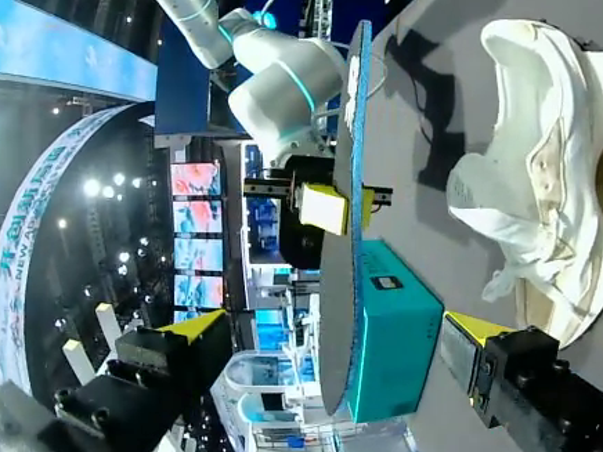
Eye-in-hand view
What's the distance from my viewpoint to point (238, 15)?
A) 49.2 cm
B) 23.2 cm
A)
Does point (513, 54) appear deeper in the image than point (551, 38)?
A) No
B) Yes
B)
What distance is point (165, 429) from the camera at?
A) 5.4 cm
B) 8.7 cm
A)
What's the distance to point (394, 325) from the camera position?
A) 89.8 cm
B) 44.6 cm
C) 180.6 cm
B)
